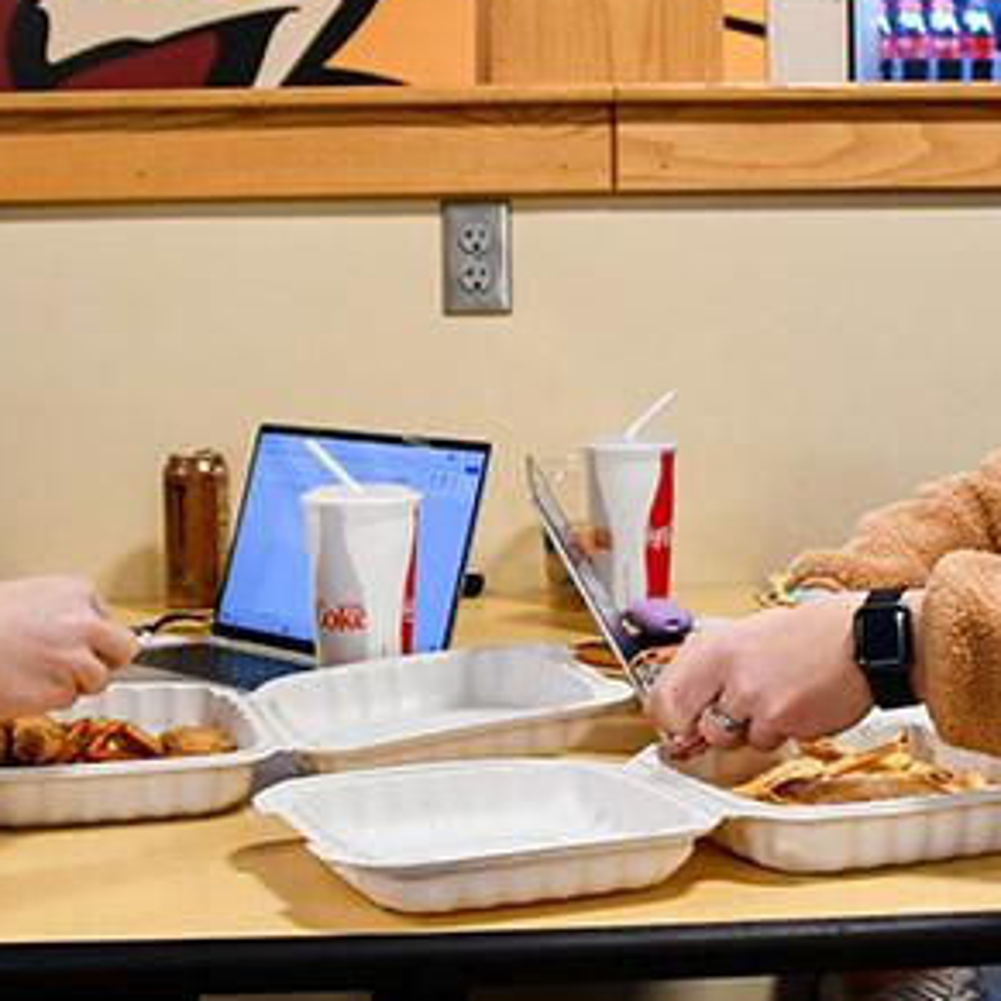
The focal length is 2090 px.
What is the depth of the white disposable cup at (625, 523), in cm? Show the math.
Opposite edges: (630, 436), (630, 609)
Physical size ≈ 15.8 cm
Apparent size = 609 − 436 = 173 px
Distance from the camera = focal length × physical size ÷ apparent size = 2090 × 15.8 ÷ 173 = 190.9 cm
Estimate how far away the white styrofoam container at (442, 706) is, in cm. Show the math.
Opposite edges: (257, 720), (633, 692)
Physical size ≈ 25.7 cm
Apparent size = √((633 − 257)² + (720 − 692)²) = 377 px
Distance from the camera = focal length × physical size ÷ apparent size = 2090 × 25.7 ÷ 377 = 142.5 cm
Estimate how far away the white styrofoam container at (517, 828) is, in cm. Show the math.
Opposite edges: (291, 831), (722, 811)
Physical size ≈ 24.1 cm
Apparent size = √((722 − 291)² + (831 − 811)²) = 431 px
Distance from the camera = focal length × physical size ÷ apparent size = 2090 × 24.1 ÷ 431 = 116.9 cm
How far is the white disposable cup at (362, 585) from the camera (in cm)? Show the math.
Opposite edges: (357, 483), (357, 663)
Physical size ≈ 13.7 cm
Apparent size = 663 − 483 = 180 px
Distance from the camera = focal length × physical size ÷ apparent size = 2090 × 13.7 ÷ 180 = 159.1 cm
